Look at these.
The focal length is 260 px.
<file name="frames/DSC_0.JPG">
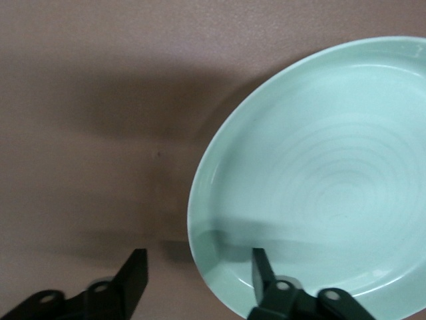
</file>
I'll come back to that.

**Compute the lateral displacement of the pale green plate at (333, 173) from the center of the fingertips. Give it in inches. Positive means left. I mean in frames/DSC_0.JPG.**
-3.1

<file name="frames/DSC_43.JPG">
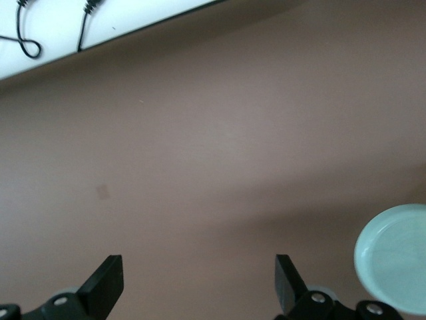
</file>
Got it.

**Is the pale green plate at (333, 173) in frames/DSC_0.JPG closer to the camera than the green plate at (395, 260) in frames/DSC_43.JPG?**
Yes.

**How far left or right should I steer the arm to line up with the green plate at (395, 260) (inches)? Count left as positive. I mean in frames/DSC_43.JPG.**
-11.9

